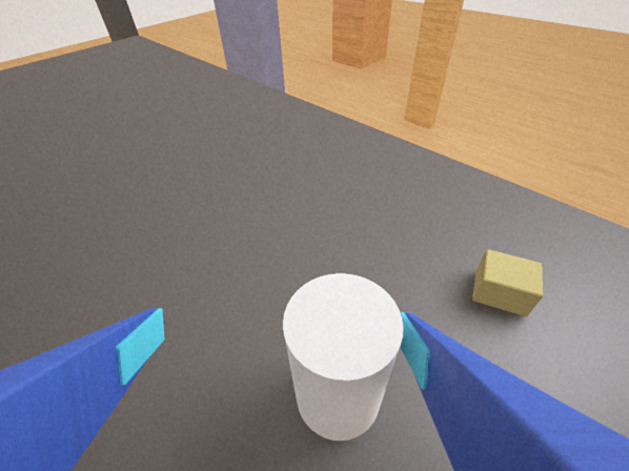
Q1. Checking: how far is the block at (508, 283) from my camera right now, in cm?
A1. 18.2

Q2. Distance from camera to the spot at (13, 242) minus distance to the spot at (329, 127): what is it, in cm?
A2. -10.6

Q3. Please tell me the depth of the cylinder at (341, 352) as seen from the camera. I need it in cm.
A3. 10.7

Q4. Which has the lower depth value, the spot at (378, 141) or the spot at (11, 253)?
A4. spot at (11, 253)

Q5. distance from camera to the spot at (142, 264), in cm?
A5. 22.7

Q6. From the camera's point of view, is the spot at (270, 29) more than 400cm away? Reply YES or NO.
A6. NO

